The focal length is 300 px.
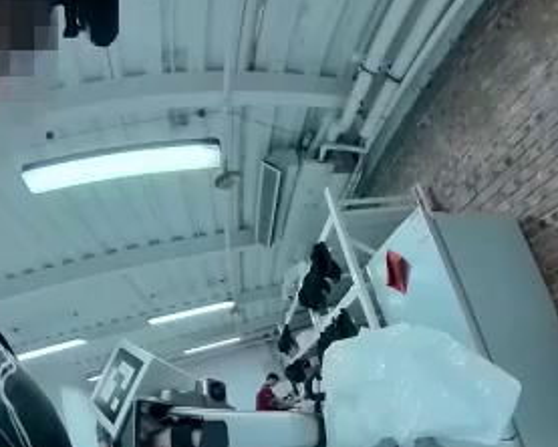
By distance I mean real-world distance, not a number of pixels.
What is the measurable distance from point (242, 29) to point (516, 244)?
1.96 metres

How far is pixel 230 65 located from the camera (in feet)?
6.10

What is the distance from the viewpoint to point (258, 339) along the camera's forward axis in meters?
4.72

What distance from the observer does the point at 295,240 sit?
3400mm

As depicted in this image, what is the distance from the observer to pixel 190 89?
1.97m

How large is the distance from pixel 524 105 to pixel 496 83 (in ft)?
0.76

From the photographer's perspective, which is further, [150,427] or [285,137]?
[285,137]

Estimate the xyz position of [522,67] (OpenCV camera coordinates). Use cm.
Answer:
(106.5, -83.1, 110.2)

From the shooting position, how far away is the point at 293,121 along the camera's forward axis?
2533 millimetres

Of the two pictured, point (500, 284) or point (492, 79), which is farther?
point (492, 79)

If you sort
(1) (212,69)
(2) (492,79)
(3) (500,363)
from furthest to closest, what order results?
(1) (212,69) → (2) (492,79) → (3) (500,363)

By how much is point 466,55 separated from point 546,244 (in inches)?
46.91

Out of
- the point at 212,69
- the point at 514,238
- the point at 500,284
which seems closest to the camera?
the point at 500,284

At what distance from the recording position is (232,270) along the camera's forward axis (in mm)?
4333

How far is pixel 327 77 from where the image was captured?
7.201 feet

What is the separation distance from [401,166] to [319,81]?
848mm

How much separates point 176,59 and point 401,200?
1715 mm

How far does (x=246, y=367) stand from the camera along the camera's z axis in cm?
457.2

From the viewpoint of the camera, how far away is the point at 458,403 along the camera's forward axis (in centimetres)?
8.6

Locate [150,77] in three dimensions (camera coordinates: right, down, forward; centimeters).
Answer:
(-84.7, -91.3, 198.8)

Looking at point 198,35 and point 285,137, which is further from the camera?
point 285,137

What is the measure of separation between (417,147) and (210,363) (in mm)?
4263

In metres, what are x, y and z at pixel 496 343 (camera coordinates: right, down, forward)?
(0.712, 0.397, 0.782)
